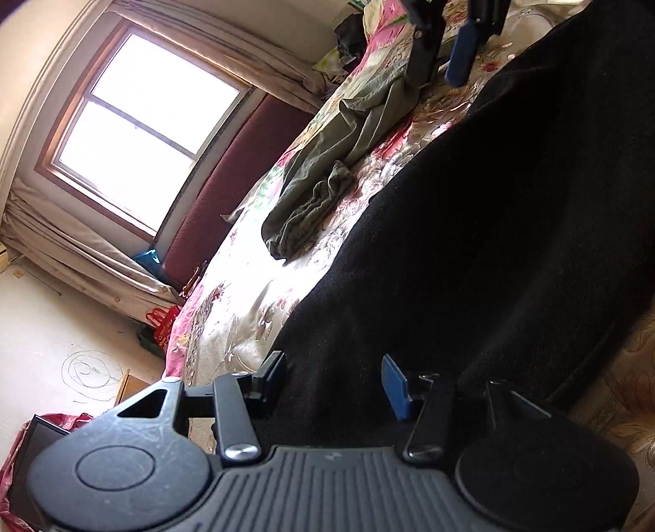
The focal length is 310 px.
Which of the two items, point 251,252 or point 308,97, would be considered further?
point 308,97

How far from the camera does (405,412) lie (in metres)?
0.097

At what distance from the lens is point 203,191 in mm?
2007

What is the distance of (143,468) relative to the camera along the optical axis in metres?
0.046

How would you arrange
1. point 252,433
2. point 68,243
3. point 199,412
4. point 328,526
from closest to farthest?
point 328,526, point 252,433, point 199,412, point 68,243

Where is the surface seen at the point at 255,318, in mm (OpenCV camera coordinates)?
(-101, 73, 431)

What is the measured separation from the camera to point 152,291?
198.6 centimetres

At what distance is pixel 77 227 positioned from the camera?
5.981 ft

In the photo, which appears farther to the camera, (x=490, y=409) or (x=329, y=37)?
(x=329, y=37)

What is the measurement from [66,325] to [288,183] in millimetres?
2176

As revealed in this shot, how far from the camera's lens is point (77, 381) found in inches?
54.27

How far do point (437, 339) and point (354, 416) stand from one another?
0.060 m

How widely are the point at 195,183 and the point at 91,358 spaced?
1447 mm

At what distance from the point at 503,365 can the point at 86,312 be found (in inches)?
104.63

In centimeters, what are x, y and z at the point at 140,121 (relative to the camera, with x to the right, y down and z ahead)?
(-142.6, -113.1, 190.1)

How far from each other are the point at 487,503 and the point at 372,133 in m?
0.468

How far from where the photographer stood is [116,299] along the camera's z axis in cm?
194.1

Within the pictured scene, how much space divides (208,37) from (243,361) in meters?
2.279

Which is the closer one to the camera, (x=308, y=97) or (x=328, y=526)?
(x=328, y=526)

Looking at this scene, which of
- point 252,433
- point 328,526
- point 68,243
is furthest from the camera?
point 68,243

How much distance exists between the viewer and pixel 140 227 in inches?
81.12

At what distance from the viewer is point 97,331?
72.82 inches

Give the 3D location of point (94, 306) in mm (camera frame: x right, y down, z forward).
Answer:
(-1885, 283, 2004)
